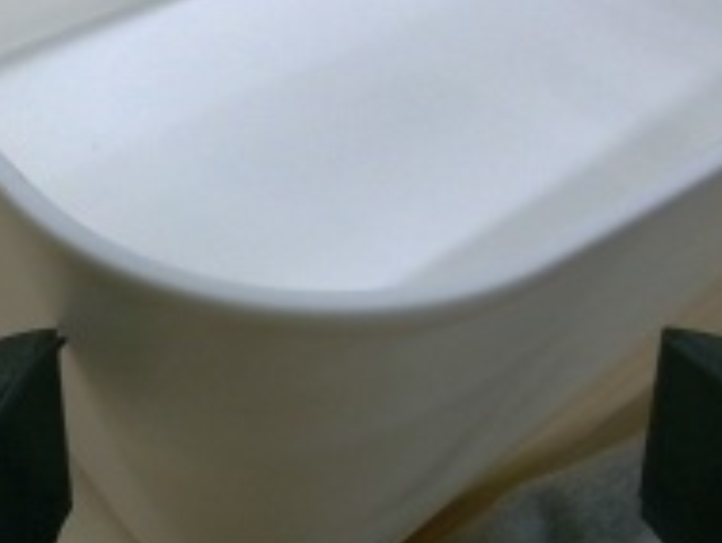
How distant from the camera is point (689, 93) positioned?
0.859 feet

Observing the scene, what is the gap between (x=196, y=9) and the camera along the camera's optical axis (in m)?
0.257

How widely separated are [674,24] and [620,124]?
5.9 cm

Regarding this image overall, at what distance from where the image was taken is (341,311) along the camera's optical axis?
72 millimetres

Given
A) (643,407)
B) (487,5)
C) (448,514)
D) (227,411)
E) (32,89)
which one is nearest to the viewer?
(227,411)

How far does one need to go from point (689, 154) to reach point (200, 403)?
19.9cm

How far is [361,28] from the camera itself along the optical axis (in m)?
0.262

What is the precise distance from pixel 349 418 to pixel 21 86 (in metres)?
0.182

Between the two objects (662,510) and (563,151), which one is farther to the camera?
(563,151)

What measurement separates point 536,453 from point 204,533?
0.084m

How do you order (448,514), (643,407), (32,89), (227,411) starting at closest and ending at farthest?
1. (227,411)
2. (448,514)
3. (643,407)
4. (32,89)

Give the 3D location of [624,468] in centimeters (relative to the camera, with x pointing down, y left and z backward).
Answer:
(3.3, -4.4, -14.2)

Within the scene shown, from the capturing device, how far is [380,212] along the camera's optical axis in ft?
0.703

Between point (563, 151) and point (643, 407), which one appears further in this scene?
point (563, 151)

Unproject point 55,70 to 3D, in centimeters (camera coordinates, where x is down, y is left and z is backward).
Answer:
(-5.7, 8.7, -23.2)

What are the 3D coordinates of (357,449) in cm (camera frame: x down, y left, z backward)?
(2.0, 0.1, -9.1)

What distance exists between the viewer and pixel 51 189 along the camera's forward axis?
20.5 centimetres

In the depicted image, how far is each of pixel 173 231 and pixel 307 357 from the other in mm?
133

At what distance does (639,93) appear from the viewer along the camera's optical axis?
259mm

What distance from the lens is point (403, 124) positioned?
237 mm

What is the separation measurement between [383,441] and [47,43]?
194 mm

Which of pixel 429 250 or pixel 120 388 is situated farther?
pixel 429 250

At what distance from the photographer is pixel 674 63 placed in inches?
10.68
